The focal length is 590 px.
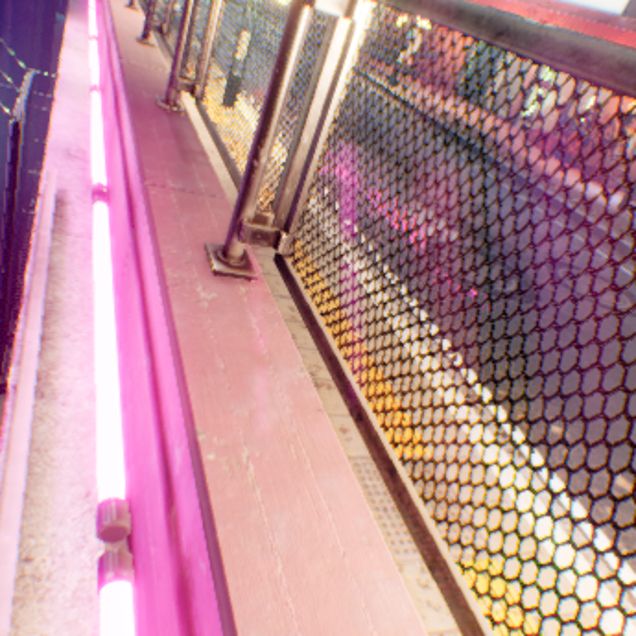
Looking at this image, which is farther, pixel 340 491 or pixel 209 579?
pixel 340 491

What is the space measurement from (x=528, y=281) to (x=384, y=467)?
6630mm

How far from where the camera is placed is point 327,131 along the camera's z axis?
2298 millimetres

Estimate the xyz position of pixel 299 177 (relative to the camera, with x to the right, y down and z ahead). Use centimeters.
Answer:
(-9, -62, 261)

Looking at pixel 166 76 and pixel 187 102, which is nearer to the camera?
pixel 166 76

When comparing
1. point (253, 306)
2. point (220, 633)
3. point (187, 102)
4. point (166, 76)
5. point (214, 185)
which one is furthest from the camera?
point (187, 102)

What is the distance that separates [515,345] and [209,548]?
503 centimetres

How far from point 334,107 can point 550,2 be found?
64.8 feet

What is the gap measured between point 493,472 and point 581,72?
297cm

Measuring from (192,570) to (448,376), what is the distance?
3.71 meters

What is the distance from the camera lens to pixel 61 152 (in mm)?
5162

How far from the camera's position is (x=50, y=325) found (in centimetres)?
311

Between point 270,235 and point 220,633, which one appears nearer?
point 220,633

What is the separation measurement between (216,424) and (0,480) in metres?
1.09

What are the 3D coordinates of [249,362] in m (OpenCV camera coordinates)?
(-0.25, 0.16, 2.09)

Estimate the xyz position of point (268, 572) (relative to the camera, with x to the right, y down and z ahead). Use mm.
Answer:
(-121, 603, 1400)

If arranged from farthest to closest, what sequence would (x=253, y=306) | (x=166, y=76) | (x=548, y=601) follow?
(x=166, y=76)
(x=548, y=601)
(x=253, y=306)

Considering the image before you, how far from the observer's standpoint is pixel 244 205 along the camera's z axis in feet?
8.14

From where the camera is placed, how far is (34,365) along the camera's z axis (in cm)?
253

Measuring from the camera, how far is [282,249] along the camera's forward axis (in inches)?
100

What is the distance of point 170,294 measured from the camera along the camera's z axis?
229cm

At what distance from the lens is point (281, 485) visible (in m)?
1.64

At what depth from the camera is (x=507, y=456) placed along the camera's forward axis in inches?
168
